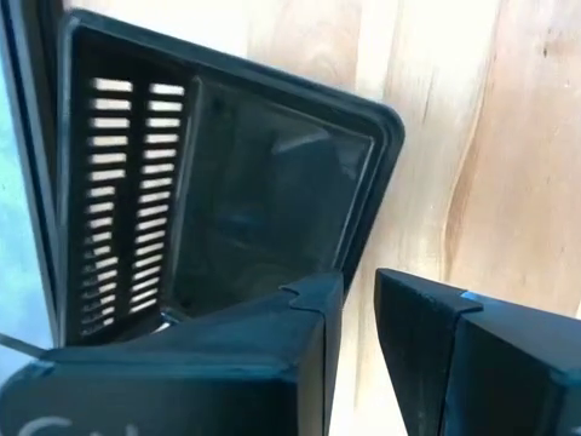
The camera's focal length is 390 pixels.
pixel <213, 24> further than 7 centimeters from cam yes
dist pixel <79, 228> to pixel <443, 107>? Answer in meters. 0.148 meters
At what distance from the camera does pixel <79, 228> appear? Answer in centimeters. 16.1 centimeters
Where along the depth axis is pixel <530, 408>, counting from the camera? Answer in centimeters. 3.9 centimeters
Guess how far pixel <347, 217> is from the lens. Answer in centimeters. 16.3 centimeters
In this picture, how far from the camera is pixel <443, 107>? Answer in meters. 0.140 meters
